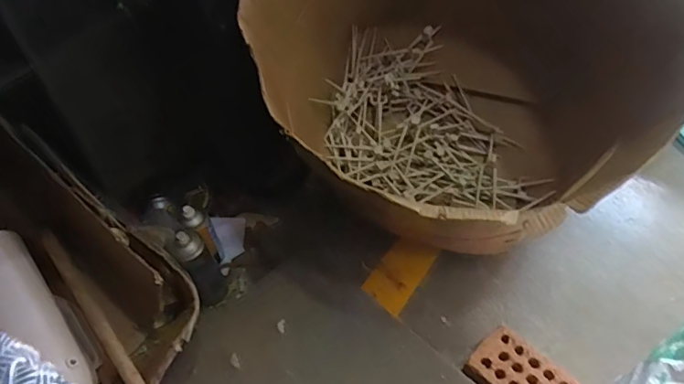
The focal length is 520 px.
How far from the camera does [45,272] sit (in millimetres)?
849

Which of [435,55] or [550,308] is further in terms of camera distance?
[435,55]

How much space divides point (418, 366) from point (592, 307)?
1.385 ft

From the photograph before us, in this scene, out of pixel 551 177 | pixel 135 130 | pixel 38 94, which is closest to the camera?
pixel 38 94

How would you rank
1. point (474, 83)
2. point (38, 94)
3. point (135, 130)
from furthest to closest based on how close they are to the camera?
point (474, 83) > point (135, 130) > point (38, 94)

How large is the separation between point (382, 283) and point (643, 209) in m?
0.68

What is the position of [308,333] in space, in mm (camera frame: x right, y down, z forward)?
(-61, 257, 937)

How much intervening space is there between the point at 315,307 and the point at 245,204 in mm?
411

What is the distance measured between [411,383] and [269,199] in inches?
22.92

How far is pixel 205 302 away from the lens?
1067 mm

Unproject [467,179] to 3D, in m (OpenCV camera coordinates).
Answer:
(0.299, -0.029, 1.227)

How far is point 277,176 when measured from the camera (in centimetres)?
125.6

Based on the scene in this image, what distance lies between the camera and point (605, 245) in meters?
1.17

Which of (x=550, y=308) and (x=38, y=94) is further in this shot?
(x=550, y=308)

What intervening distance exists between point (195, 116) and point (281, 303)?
0.45 meters

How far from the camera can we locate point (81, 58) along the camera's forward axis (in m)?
0.86

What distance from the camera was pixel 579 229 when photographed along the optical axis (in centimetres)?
123.3

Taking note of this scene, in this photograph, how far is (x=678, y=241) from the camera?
1154mm

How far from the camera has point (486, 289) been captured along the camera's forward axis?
1.12 metres

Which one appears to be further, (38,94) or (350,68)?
(350,68)

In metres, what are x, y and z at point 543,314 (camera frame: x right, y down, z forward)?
(0.421, 0.257, 1.078)

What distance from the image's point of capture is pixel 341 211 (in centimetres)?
121.8

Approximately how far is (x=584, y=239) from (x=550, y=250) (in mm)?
103
